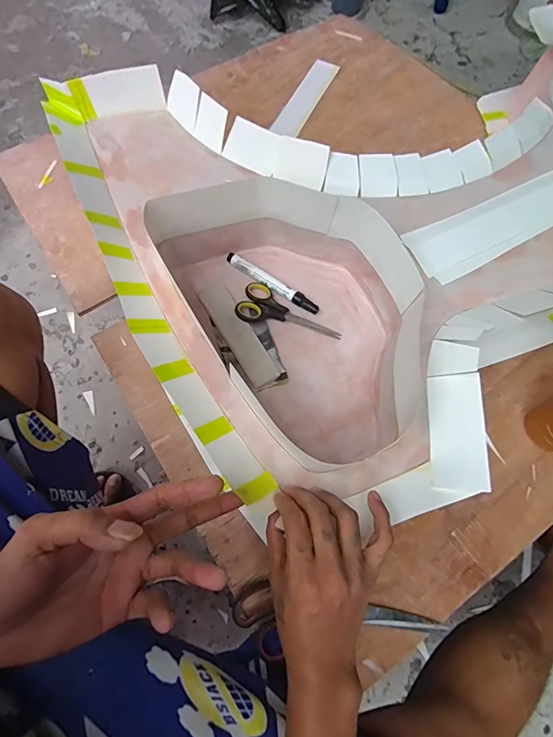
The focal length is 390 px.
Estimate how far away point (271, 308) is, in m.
0.494
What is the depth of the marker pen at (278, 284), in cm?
51.9
